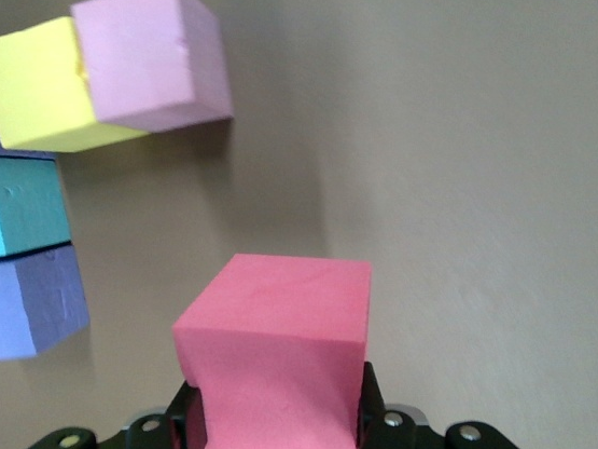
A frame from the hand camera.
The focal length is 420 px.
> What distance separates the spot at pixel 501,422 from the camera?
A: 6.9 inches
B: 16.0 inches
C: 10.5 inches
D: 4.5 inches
C
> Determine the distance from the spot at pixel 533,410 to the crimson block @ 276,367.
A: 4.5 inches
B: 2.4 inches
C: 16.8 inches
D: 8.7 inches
D
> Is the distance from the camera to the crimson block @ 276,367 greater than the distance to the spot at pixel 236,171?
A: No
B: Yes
A
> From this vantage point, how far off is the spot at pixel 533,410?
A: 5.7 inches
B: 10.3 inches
B
